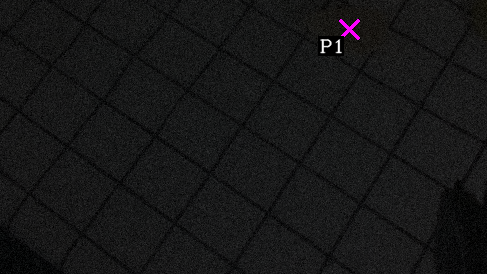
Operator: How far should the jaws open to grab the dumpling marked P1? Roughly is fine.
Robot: 3 cm.
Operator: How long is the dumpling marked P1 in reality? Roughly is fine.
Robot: 6 cm.
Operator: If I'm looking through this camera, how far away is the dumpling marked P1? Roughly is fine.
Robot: 36 cm.
